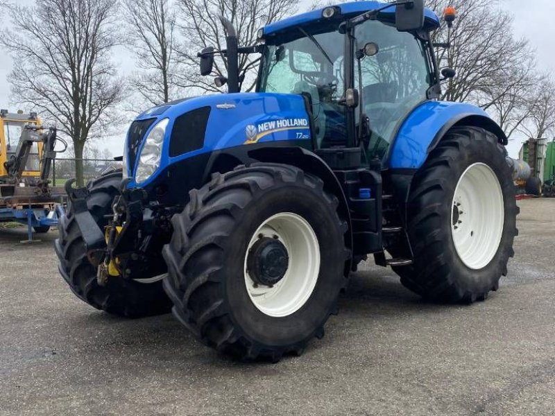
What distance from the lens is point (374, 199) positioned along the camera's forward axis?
4.39 meters

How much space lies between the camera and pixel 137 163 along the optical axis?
395 centimetres

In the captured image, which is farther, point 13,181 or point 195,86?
point 195,86

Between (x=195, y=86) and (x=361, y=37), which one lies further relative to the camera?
(x=195, y=86)

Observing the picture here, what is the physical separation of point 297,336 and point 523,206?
1731cm

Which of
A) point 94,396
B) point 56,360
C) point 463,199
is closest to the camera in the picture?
point 94,396

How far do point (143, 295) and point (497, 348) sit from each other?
2764 millimetres

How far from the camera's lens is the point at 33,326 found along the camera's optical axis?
4.55 metres

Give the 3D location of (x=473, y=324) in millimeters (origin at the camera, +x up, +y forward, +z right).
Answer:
(-901, 4324, 1519)

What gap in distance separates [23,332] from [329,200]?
2.63 m

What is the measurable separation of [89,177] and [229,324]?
14.7 metres

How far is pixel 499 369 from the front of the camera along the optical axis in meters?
3.36

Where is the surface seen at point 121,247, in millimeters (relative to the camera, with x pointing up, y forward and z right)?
(-257, 3664, -1027)

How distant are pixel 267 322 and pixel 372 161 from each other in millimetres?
1795

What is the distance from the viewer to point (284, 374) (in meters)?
3.34

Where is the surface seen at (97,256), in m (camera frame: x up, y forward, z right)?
(-0.34, 3.85, -1.24)

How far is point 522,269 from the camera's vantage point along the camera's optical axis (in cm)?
685

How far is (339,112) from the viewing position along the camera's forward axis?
462 centimetres

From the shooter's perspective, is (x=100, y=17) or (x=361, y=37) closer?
(x=361, y=37)

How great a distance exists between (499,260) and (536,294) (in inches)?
19.2

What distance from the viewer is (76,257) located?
4.33 m

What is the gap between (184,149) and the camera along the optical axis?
3.87m

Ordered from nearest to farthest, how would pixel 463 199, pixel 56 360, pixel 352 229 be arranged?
pixel 56 360 → pixel 352 229 → pixel 463 199
